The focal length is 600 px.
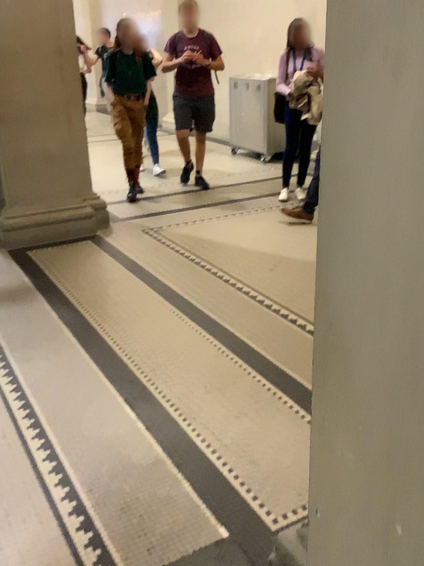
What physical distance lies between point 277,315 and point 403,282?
2.49 metres

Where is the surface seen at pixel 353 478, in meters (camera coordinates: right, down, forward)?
(0.26, 0.36, 1.10)

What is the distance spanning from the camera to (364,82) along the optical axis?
0.87m

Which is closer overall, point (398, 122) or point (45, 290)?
point (398, 122)

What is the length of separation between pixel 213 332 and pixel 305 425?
2.97 ft

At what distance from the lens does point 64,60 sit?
4476 millimetres

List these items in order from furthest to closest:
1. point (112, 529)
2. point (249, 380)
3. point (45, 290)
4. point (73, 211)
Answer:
point (73, 211), point (45, 290), point (249, 380), point (112, 529)

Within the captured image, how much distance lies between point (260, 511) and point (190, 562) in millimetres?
294

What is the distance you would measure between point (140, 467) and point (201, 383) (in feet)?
1.98

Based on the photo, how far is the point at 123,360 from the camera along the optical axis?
2.95 meters

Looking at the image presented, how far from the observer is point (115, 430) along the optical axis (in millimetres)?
2418

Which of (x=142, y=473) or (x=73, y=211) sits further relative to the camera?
(x=73, y=211)

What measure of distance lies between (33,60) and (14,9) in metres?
0.35

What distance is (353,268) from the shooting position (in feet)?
3.17

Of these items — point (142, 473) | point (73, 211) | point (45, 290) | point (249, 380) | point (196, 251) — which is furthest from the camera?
point (73, 211)

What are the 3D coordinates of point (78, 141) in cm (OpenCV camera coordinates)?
(-106, -112, 474)

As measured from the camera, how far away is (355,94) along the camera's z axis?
89 cm

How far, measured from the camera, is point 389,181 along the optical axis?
87 centimetres

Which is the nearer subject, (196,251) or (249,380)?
(249,380)

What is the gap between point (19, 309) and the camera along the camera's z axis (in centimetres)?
356

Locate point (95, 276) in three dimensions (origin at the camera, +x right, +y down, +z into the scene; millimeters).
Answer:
(-780, -45, 4035)

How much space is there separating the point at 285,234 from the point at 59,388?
251 cm

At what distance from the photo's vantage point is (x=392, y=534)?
1.04 metres
